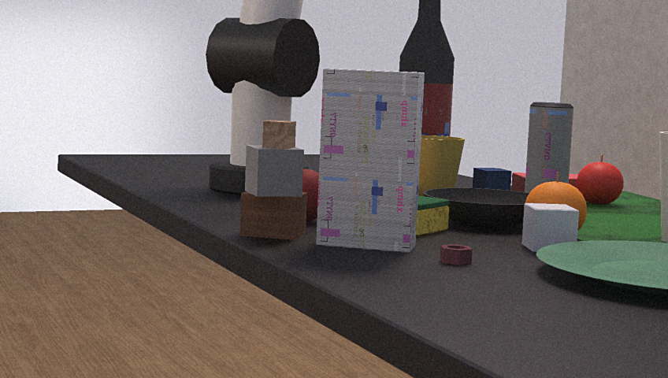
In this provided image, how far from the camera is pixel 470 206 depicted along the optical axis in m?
1.106

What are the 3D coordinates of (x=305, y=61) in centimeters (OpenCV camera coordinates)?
(-3.7, -16.6, 134.5)

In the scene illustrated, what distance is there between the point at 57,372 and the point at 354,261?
196.2 centimetres

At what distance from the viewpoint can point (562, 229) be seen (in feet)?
3.253

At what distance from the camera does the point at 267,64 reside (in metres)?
1.296

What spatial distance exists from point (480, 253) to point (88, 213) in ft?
15.200

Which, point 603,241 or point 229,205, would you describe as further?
point 229,205

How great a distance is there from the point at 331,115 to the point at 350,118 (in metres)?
0.019

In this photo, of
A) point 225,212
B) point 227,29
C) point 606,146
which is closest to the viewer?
point 225,212

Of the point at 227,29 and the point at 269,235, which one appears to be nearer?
the point at 269,235

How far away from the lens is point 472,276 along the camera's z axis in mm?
865

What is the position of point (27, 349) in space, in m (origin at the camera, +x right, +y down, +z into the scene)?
(-0.851, 0.446, 2.883)

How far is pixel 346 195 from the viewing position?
970mm

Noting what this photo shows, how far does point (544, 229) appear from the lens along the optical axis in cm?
99.0

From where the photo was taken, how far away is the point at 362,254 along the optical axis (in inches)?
37.18

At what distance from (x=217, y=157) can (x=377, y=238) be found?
0.880m

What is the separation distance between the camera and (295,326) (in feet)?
10.673
